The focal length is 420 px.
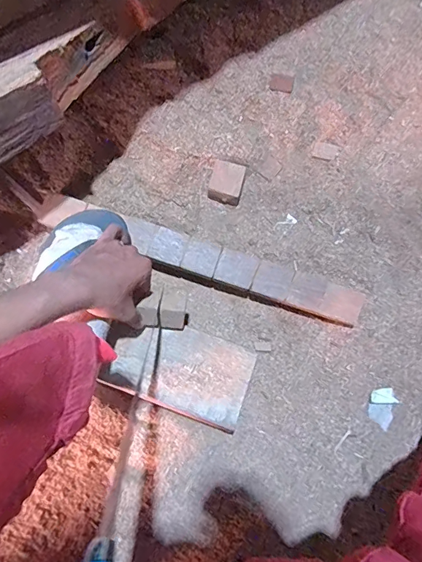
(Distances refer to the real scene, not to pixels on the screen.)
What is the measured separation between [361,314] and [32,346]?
0.516m

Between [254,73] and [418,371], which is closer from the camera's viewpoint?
[418,371]

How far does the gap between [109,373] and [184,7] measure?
595 mm

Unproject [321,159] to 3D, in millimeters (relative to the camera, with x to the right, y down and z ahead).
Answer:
(186, -205, 707)

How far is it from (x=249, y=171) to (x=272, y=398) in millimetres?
366

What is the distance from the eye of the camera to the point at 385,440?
61.2cm

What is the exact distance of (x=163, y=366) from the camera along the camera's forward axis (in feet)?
1.907

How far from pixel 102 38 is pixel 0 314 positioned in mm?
348

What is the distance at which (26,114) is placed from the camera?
0.468 metres

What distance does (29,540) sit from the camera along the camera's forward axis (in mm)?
573

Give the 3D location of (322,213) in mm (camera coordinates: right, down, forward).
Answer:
(181, -110, 680)

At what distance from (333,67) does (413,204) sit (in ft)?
0.924

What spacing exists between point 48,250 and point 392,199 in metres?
0.537

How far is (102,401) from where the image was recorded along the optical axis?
1.957ft

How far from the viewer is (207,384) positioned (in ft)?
1.890

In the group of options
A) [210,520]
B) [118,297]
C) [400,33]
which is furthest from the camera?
[400,33]

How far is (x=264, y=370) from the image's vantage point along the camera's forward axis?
636 mm

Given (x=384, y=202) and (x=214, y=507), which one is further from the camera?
(x=384, y=202)

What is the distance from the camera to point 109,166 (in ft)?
2.278

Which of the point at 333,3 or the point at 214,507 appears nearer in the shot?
the point at 214,507

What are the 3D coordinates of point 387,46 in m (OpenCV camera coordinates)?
(0.320, -0.424, 0.758)

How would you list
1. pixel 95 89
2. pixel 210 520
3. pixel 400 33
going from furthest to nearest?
pixel 400 33 > pixel 95 89 > pixel 210 520

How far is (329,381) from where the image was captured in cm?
63.1
